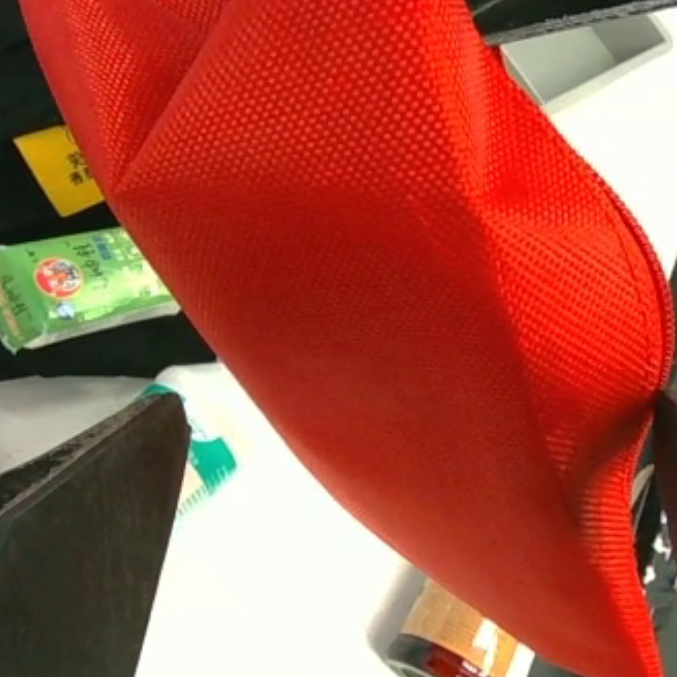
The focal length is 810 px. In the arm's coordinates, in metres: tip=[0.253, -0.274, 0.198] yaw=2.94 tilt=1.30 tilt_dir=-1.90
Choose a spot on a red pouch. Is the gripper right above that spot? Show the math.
Red pouch: pixel (422, 283)
Going straight down, the gripper lands at: (414, 406)
Error right in the picture ≈ -0.015 m
Error up in the picture ≈ 0.008 m
Picture right, in the arm's axes = (cos(yaw), sin(yaw)) = (cos(2.94), sin(2.94)) = (-0.980, 0.200)
Picture up, in the arm's axes = (-sin(yaw), cos(yaw)) = (-0.200, -0.980)
Move = error right * picture right + error up * picture up = -0.015 * (-0.980, 0.200) + 0.008 * (-0.200, -0.980) = (0.013, -0.011) m
Goal = tip + move = (0.253, -0.274) + (0.013, -0.011) = (0.266, -0.285) m
Length of the move = sqrt(0.013^2 + (-0.011)^2) = 0.017 m
Lined up (within 0.02 m)? 0.017 < 0.02, so yes
